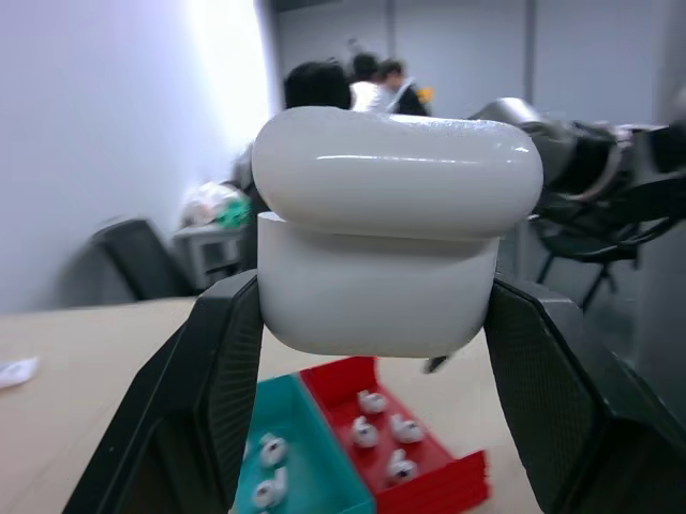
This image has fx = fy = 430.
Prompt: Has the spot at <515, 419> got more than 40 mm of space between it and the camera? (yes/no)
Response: yes

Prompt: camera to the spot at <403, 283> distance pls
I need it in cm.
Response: around 8.5 cm

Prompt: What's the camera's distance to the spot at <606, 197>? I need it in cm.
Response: around 31.3 cm

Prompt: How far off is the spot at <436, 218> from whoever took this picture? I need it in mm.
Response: around 75 mm

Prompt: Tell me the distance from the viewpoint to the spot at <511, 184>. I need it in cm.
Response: around 7.3 cm

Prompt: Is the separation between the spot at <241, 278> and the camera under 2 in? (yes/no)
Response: no

